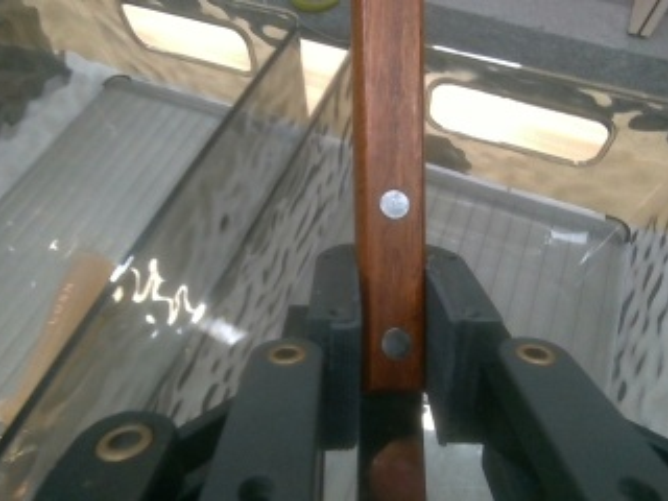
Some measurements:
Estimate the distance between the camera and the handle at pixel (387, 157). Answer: 90 millimetres
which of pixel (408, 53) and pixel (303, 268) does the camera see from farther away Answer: Pixel (303, 268)
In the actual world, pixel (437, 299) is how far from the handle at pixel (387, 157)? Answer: 30 millimetres
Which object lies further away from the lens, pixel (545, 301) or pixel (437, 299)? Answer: Pixel (545, 301)
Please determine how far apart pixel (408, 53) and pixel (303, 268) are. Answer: 148 millimetres
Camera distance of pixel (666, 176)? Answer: 197 millimetres
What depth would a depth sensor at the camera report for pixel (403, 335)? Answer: 90 millimetres
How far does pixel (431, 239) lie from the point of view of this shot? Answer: 237 millimetres
